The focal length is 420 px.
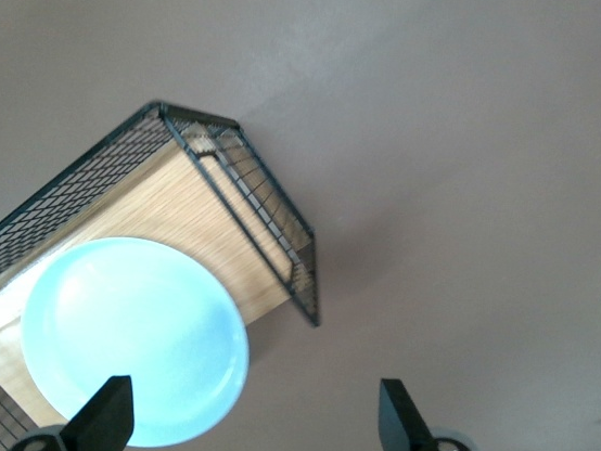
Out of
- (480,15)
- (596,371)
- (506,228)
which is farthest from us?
(596,371)

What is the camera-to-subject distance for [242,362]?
0.34 meters

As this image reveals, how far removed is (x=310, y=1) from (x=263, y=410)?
0.48 metres

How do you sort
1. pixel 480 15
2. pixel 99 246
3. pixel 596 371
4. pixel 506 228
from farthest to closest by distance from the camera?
1. pixel 596 371
2. pixel 506 228
3. pixel 480 15
4. pixel 99 246

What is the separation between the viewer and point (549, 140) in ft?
1.50

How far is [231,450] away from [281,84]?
47.0 centimetres

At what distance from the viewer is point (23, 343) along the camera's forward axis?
1.085 feet

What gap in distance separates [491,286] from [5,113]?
593 mm

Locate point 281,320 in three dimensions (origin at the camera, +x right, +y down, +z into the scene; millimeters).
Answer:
(-24, 116, 510)

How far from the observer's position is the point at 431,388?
0.52 meters

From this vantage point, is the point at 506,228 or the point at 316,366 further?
the point at 316,366

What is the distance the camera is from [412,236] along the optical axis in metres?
0.48

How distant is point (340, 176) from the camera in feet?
1.55

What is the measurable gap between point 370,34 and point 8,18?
0.39 metres

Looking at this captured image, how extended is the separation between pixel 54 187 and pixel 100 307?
0.14m

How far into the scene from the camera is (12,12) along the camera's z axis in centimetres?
44.3

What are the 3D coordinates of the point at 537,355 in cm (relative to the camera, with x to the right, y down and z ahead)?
(28.8, 15.8, 51.1)

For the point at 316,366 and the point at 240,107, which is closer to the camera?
the point at 240,107

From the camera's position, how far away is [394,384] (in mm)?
140

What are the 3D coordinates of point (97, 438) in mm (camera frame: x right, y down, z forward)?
(-59, 62, 118)

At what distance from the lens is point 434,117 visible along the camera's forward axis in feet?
1.50

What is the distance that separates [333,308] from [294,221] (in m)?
0.12

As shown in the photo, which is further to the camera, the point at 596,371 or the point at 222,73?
the point at 596,371
